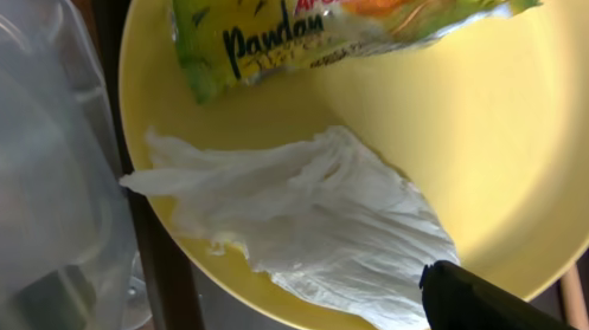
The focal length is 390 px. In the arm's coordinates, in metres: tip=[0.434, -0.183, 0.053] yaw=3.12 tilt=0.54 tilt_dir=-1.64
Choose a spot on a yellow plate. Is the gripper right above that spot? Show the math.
Yellow plate: at (488, 109)
Going straight down, the gripper lands at: (244, 257)
Error right in the picture ~ 0.096 m
Error up in the picture ~ 0.056 m
Picture right, in the arm's axes = (cos(yaw), sin(yaw)) = (cos(3.12), sin(3.12)) = (-1.000, 0.022)
Picture up, in the arm's axes = (-sin(yaw), cos(yaw)) = (-0.022, -1.000)
Move = error right * picture right + error up * picture up = 0.096 * (-1.000, 0.022) + 0.056 * (-0.022, -1.000) = (-0.097, -0.054) m
Target = tip + move = (0.434, -0.183) + (-0.097, -0.054) = (0.337, -0.237) m
Distance to move = sqrt((-0.097)**2 + (-0.054)**2) = 0.111 m
Lined up (within 0.02 m)? 0.111 >= 0.02, so no
